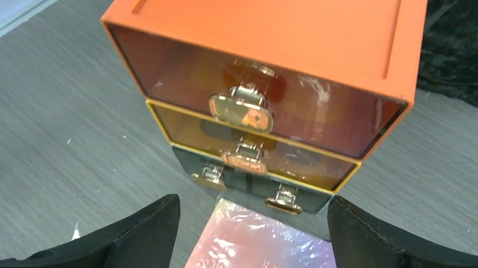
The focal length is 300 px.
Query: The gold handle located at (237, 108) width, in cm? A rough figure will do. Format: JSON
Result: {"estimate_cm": 4}
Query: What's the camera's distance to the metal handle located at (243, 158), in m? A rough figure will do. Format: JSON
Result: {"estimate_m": 0.23}
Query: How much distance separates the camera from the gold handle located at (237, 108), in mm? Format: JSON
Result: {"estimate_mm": 176}
